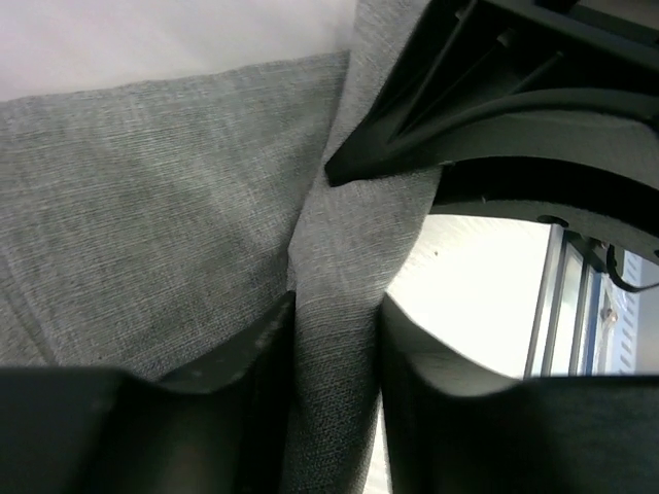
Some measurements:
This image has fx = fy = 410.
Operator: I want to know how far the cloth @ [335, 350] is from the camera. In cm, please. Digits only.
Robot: 12.3
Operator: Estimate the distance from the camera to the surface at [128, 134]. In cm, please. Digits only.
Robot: 13.1
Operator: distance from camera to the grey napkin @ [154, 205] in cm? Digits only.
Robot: 13.3
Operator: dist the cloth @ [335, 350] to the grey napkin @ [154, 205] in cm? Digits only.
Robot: 7.6
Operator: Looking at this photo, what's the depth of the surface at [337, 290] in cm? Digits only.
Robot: 13.0
